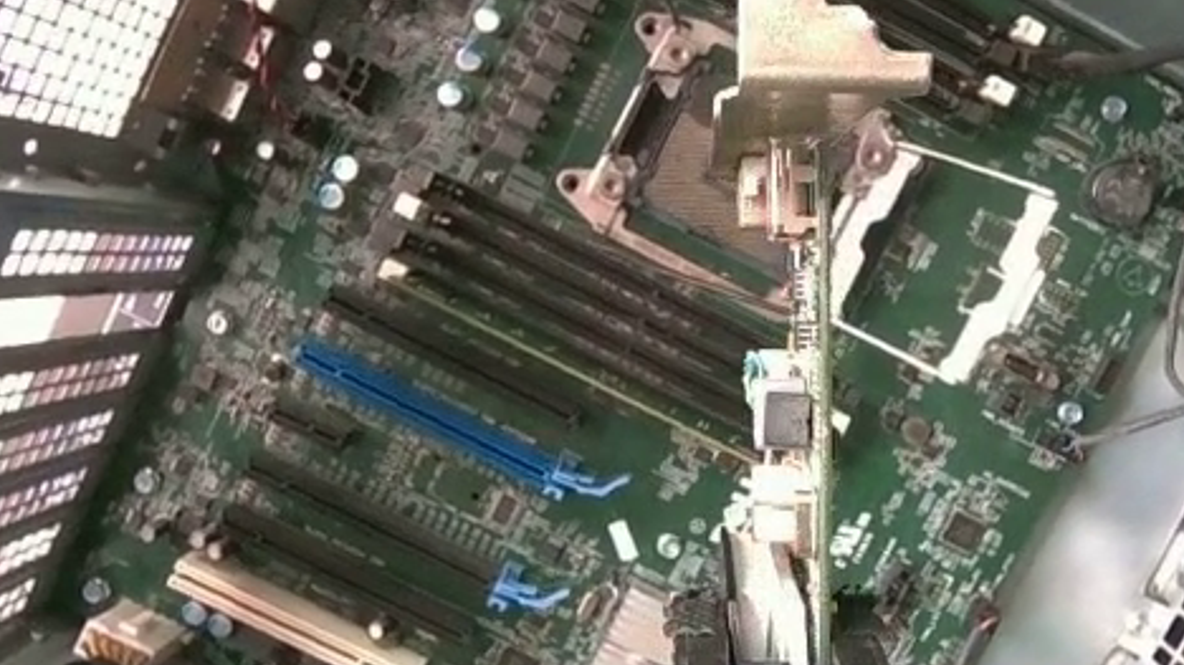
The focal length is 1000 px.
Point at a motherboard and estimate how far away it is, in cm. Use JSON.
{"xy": [436, 456], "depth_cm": 32.9}
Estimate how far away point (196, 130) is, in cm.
30.9
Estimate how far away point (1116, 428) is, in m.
0.296
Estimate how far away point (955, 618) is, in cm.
34.0
